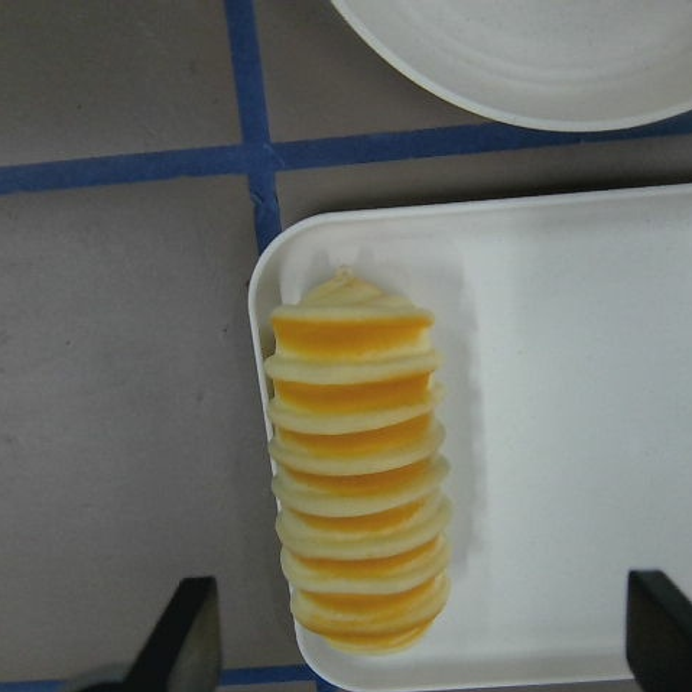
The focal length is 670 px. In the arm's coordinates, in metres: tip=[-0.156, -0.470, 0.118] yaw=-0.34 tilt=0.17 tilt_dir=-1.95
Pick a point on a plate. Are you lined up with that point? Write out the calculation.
Plate: pixel (630, 338)
Spot straight below the gripper: (403, 448)
Offset right in the picture ≈ 0.092 m
Offset up in the picture ≈ 0.028 m
Picture right, in the arm's axes = (cos(yaw), sin(yaw)) = (cos(-0.34), sin(-0.34)) = (0.943, -0.333)
Picture up, in the arm's axes = (-sin(yaw), cos(yaw)) = (0.333, 0.943)
Move = offset right × picture right + offset up × picture up = 0.092 × (0.943, -0.333) + 0.028 × (0.333, 0.943) = (0.096, -0.004) m
Target = tip + move = (-0.156, -0.470) + (0.096, -0.004) = (-0.060, -0.474) m
Distance to move = √(0.096² + (-0.004)²) = 0.096 m
Lined up (within 0.02 m)? 0.096 ≥ 0.02, so no
